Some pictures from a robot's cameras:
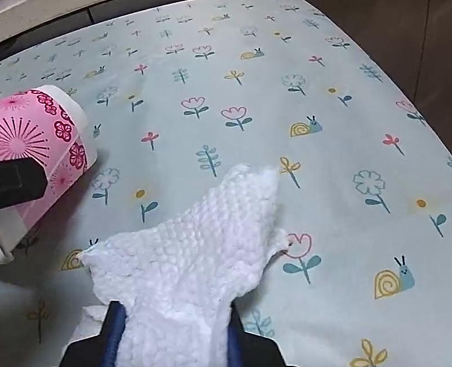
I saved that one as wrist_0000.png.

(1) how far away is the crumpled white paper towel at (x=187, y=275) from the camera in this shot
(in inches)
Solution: 4.7 in.
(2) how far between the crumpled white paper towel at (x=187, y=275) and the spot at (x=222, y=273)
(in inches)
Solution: 0.5 in.
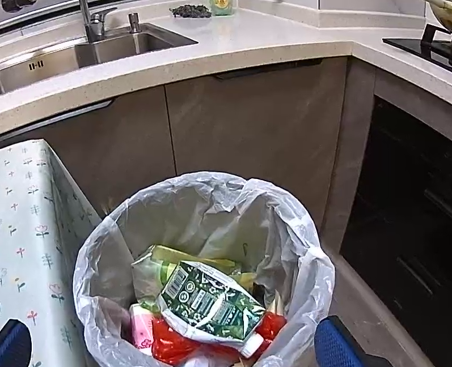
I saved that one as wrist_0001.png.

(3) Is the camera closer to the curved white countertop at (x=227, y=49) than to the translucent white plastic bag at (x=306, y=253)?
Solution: Nope.
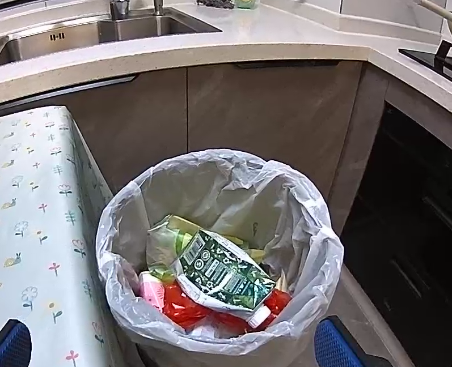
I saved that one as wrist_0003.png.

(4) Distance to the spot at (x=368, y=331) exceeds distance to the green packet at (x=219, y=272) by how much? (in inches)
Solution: 25.7 in.
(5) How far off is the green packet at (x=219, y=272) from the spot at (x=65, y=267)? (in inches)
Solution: 6.8 in.
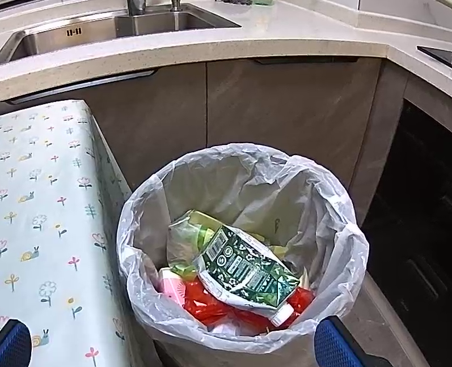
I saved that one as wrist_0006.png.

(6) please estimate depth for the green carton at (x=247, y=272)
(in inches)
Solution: 15.1 in.
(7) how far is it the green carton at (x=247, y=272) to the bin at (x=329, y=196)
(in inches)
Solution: 4.9 in.
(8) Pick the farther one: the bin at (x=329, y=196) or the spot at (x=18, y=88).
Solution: The spot at (x=18, y=88).
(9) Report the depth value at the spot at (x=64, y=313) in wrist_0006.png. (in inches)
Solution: 9.9 in.
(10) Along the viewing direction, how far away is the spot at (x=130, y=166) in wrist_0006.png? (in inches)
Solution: 30.2 in.
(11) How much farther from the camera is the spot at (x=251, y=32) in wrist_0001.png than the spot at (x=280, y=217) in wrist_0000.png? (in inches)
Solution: 27.7 in.
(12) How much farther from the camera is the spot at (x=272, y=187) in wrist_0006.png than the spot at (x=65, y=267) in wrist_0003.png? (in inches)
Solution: 5.5 in.
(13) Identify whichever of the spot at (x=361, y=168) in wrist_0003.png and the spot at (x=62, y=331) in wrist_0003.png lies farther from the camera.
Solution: The spot at (x=361, y=168) in wrist_0003.png.
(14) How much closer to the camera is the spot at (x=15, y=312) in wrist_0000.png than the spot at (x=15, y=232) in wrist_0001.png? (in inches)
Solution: 9.1 in.
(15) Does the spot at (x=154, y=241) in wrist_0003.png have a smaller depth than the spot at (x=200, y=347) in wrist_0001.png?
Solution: Nope.
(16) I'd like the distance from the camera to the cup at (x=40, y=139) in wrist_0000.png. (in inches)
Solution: 5.8 in.
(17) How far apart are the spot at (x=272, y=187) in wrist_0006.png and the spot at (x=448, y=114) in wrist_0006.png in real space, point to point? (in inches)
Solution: 22.7 in.
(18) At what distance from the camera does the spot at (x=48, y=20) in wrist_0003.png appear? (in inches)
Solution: 37.7 in.
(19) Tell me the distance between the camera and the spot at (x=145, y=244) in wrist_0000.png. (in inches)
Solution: 5.3 in.
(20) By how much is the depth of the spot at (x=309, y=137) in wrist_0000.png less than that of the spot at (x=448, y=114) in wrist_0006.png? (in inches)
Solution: 20.5 in.
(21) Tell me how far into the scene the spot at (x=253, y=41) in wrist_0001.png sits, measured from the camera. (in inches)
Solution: 30.2 in.
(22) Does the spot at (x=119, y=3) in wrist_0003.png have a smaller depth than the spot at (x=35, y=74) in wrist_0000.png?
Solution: Nope.
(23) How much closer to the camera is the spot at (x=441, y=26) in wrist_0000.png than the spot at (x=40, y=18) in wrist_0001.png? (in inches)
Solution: 19.7 in.
